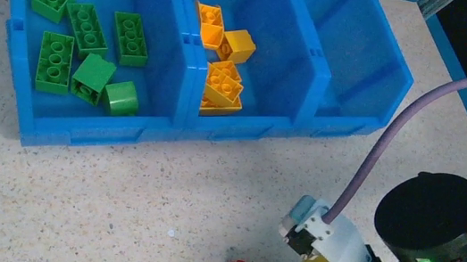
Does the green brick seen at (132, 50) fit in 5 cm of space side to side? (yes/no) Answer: Yes
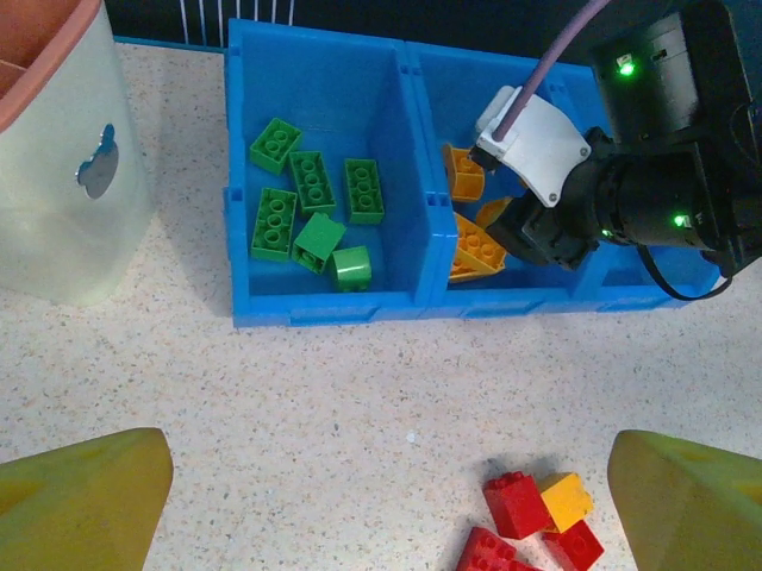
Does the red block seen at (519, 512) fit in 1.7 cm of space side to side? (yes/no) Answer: No
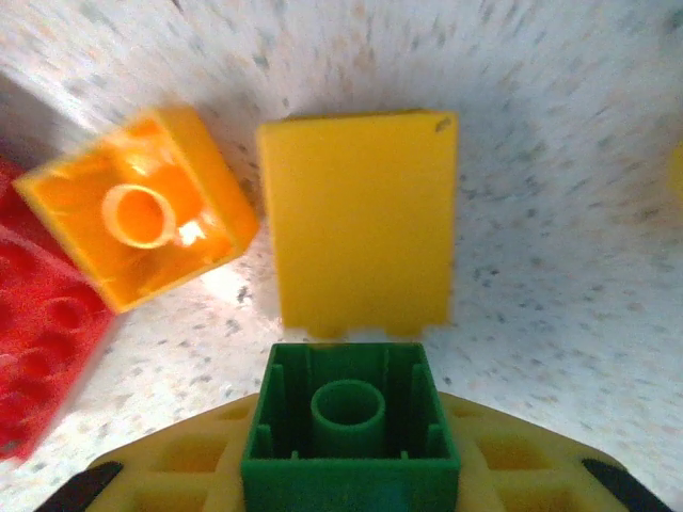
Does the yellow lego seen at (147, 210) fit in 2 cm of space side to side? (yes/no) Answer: No
